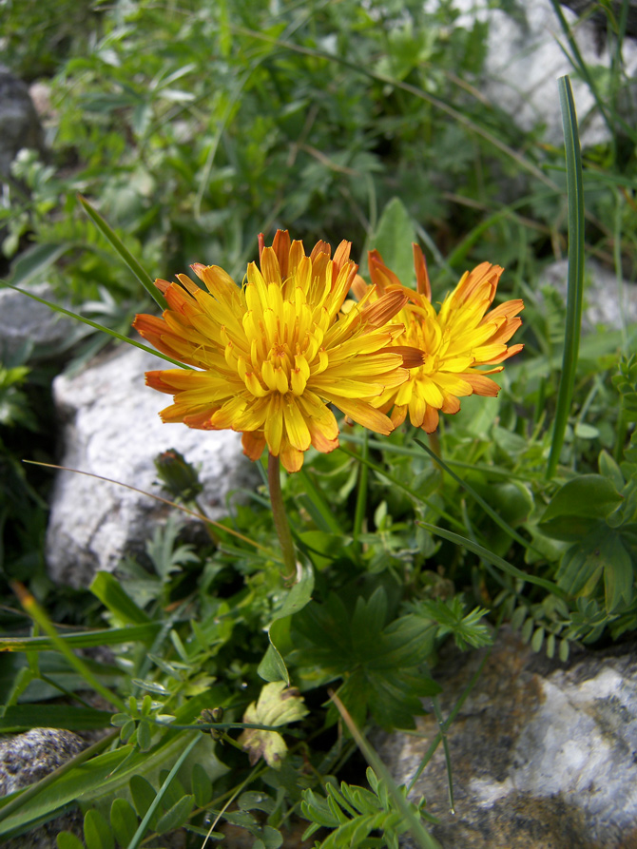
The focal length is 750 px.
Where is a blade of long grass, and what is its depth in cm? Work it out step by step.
Pixel: (572, 273)
Edges: (550, 478), (567, 76)
Size in the image = sqrt((567 - 550)^2 + (478 - 76)^2) = 402 px
Physical size ≈ 5.4 cm
Distance from the camera = focal length * physical size / size in the image = 750 * 5.4 / 402 = 10.1 cm
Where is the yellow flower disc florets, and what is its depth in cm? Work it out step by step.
Pixel: (277, 351)
Edges: (134, 325), (419, 359)
Size in the image = sqrt((419 - 134)^2 + (359 - 325)^2) = 287 px
Physical size ≈ 3.6 cm
Distance from the camera = focal length * physical size / size in the image = 750 * 3.6 / 287 = 9.4 cm
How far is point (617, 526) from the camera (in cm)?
10.4
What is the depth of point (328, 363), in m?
0.096
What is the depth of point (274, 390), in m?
0.095
